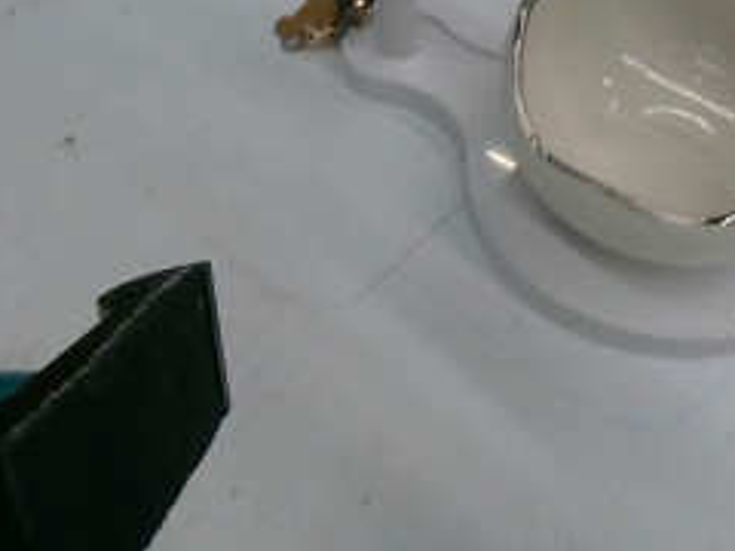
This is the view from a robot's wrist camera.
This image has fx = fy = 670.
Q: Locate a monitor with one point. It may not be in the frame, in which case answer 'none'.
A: none
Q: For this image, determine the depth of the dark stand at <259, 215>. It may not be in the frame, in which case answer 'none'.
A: none
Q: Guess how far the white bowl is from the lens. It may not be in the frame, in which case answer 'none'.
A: 26.3 cm
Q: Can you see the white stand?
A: yes
